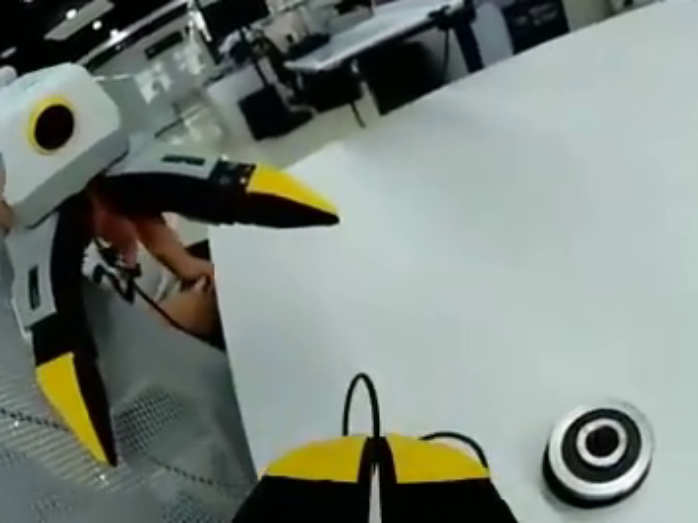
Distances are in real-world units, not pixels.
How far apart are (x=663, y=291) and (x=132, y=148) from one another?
301 mm

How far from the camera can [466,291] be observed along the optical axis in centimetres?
23.9

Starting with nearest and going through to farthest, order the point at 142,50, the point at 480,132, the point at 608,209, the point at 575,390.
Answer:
1. the point at 575,390
2. the point at 608,209
3. the point at 480,132
4. the point at 142,50

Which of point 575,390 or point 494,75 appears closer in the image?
point 575,390

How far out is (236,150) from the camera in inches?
140.18

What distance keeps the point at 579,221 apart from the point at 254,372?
233 mm

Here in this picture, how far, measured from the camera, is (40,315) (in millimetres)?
147

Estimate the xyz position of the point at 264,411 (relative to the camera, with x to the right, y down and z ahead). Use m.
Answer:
(-0.050, 0.088, 0.229)

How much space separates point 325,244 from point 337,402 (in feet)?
0.52

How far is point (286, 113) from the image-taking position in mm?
3386

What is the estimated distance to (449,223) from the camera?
0.984ft

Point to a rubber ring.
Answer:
(356, 402)

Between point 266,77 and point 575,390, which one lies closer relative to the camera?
point 575,390

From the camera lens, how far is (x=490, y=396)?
0.18 m

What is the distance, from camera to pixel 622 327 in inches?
6.76

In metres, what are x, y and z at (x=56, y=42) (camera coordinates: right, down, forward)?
(-3.481, -2.432, 3.444)

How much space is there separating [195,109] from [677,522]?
5.17 meters

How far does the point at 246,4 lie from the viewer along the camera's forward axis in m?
2.90
